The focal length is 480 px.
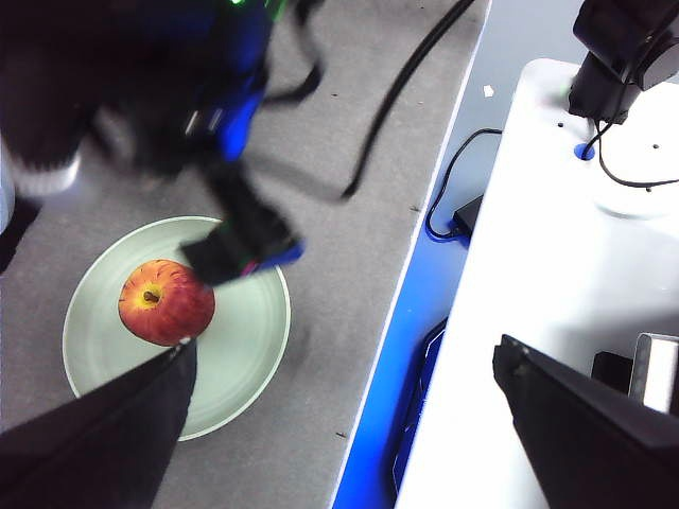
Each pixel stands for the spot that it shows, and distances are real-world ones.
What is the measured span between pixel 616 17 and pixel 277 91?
1.073 feet

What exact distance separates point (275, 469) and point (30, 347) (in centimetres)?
25.7

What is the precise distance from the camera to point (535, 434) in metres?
0.110

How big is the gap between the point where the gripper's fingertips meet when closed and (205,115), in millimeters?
134

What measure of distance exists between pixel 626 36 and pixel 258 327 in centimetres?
38.3

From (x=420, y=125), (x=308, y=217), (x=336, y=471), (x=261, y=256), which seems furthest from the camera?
(x=420, y=125)

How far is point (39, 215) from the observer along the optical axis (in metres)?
0.497

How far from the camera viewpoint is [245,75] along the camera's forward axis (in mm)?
207

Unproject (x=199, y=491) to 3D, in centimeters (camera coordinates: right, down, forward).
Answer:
(-12.1, 19.4, 39.7)

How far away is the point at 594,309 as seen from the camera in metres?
0.426

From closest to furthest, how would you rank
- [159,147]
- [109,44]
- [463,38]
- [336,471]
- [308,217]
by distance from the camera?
[109,44] < [159,147] < [336,471] < [308,217] < [463,38]

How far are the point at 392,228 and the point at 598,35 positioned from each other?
0.233 m

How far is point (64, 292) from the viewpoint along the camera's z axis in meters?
0.466

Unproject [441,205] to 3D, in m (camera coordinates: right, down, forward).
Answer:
(0.254, -0.135, 1.293)

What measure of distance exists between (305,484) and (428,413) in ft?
0.381

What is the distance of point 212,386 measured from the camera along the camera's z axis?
0.420 metres

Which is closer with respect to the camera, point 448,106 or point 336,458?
point 336,458

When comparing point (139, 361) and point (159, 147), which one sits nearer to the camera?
point (159, 147)

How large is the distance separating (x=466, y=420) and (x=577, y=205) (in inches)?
8.95

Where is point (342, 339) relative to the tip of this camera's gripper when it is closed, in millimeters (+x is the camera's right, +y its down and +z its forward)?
(-5, 50, 302)

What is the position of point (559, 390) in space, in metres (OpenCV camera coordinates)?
(0.044, 0.028, 0.099)

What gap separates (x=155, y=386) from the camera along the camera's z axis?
0.342 ft

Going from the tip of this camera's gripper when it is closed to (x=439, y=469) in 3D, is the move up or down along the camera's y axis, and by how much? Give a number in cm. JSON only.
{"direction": "down", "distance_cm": 14.5}

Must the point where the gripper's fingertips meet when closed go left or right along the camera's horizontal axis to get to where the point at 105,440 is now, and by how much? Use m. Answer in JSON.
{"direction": "left", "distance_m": 0.044}

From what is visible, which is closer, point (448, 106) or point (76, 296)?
point (76, 296)

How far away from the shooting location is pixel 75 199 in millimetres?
500

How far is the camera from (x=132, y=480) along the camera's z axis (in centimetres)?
9.7
